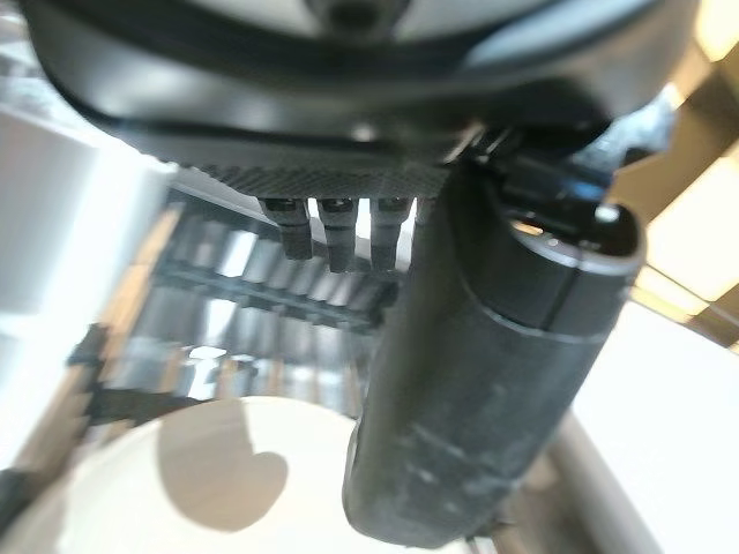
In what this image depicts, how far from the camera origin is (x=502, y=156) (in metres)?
0.05

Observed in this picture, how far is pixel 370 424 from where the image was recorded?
3.26 inches

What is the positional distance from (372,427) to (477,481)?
1.00 inches

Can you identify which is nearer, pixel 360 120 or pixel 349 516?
pixel 360 120

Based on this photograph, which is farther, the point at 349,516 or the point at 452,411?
the point at 349,516

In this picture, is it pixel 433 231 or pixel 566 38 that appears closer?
pixel 566 38

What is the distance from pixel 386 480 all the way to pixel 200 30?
0.290 ft

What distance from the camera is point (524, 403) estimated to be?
0.204 ft

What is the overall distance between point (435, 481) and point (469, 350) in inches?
1.39

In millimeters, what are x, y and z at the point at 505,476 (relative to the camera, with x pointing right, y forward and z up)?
(25, 73, -38)

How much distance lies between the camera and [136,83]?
4.6 centimetres

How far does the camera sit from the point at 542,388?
60mm

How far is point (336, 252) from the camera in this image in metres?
0.14

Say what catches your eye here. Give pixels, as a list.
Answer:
- plate (173, 486)

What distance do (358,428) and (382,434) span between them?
27 millimetres

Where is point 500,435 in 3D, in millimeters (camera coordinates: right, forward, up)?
(22, 67, -27)

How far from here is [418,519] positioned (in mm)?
86

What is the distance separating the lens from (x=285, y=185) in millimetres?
80
